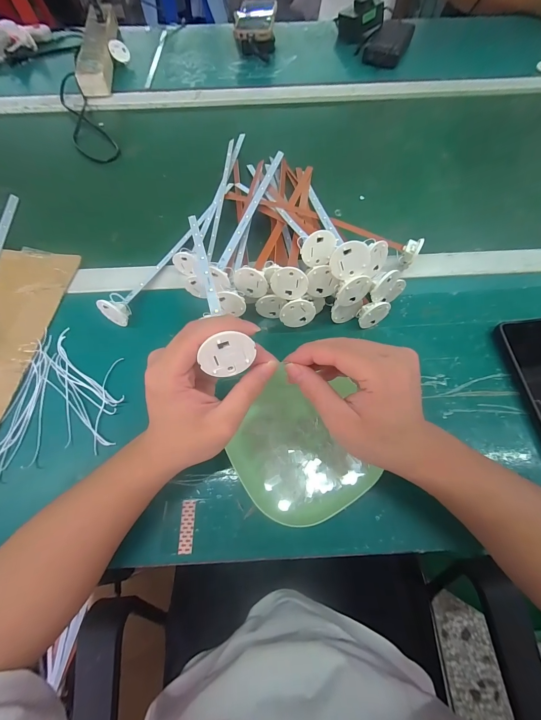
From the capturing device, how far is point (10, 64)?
621 millimetres

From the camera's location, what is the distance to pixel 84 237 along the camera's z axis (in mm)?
412

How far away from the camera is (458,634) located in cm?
81.3

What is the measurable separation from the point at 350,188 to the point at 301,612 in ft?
2.06

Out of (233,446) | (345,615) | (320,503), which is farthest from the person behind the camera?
(345,615)

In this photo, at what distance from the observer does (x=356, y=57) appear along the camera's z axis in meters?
0.63

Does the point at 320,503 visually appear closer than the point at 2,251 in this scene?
Yes

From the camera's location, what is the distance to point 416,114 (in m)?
0.55

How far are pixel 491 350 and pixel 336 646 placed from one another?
0.39m

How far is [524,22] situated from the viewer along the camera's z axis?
71.0 cm

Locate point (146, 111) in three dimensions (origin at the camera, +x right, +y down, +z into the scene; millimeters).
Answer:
(-238, -479, 557)

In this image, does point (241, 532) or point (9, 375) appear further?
point (9, 375)

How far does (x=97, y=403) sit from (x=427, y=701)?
19.01 inches

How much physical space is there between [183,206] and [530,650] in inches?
30.06

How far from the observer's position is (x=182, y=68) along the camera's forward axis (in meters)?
0.61

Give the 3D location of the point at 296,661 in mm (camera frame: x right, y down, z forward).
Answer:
(29, 335, 321)

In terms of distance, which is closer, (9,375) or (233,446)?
(233,446)

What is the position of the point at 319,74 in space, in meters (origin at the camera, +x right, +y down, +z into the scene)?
(0.103, -0.605, 0.614)

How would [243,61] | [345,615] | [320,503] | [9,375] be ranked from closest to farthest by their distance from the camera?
1. [320,503]
2. [9,375]
3. [345,615]
4. [243,61]

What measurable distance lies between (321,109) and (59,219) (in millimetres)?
517

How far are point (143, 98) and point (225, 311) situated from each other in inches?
22.03

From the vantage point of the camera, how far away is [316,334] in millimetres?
360

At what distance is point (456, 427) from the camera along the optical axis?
304 mm
